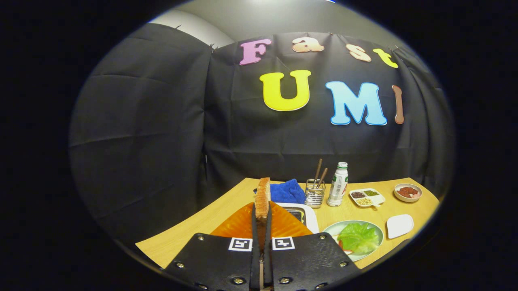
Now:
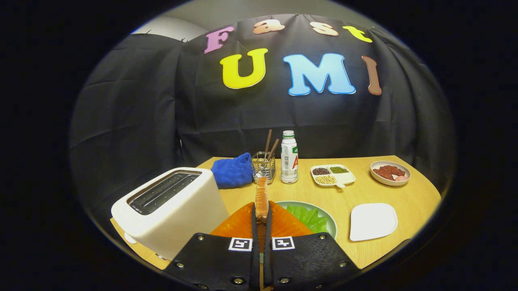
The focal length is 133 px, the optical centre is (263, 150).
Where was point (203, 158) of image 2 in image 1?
[235, 178]
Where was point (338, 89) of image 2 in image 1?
[373, 121]
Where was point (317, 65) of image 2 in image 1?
[356, 95]
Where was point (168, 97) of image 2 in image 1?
[197, 108]
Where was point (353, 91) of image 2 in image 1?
[385, 122]
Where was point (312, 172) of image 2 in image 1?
[351, 195]
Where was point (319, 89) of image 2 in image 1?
[358, 120]
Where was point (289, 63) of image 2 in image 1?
[332, 90]
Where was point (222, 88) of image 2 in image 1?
[261, 107]
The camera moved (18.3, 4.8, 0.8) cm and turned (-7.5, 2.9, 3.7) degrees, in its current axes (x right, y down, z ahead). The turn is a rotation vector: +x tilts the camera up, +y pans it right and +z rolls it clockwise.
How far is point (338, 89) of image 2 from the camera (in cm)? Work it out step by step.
Same point in image 1: (373, 121)
Lens distortion: too large to triangulate
Estimated depth ≈ 50.6 cm
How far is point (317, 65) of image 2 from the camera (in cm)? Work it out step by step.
Same point in image 1: (356, 95)
Lens distortion: too large to triangulate
Estimated depth ≈ 49.6 cm
